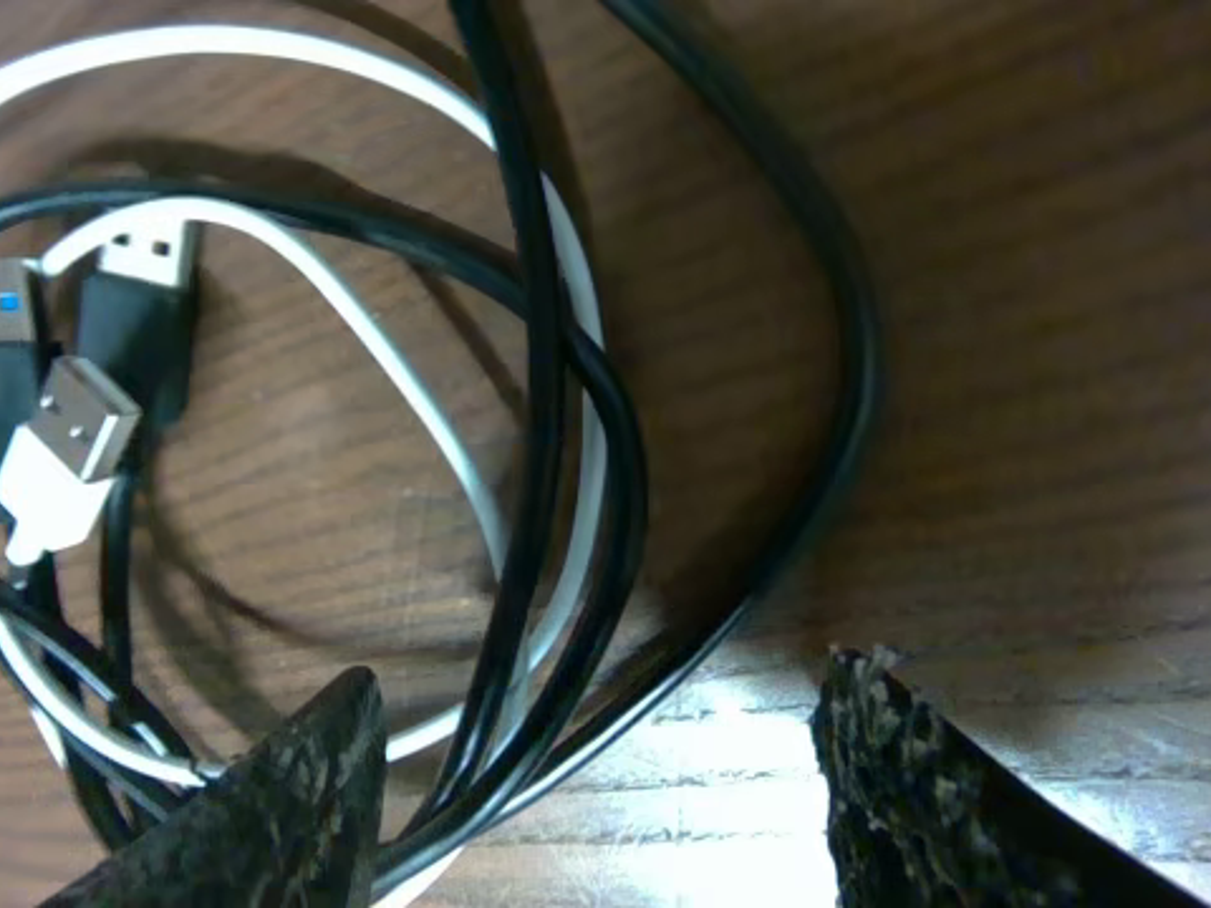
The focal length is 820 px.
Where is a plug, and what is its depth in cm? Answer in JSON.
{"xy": [69, 445], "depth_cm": 10.8}
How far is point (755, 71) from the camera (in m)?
0.094
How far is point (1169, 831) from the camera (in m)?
0.093
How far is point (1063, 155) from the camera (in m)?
0.085
